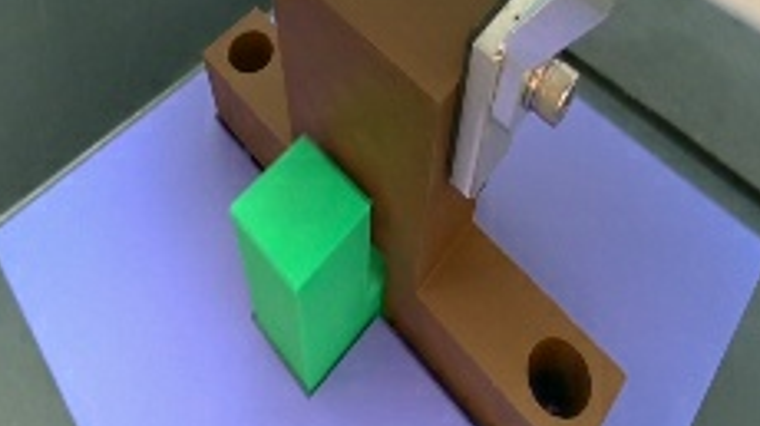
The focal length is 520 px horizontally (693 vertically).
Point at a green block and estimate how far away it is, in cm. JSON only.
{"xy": [315, 275], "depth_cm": 14.4}
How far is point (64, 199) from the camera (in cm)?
21.8
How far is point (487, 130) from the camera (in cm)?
11.7
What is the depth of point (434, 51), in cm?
11.6
